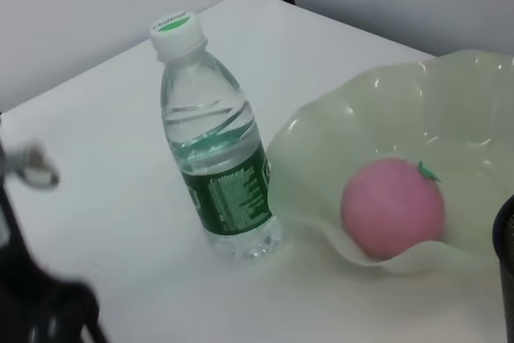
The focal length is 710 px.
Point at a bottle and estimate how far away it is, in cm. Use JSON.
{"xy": [220, 158], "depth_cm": 45.4}
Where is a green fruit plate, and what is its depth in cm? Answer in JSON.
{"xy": [465, 100], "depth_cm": 51.9}
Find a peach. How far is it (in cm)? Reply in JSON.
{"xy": [393, 207], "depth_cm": 42.2}
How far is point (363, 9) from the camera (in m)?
0.76
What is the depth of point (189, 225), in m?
0.56
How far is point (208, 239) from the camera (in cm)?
50.7
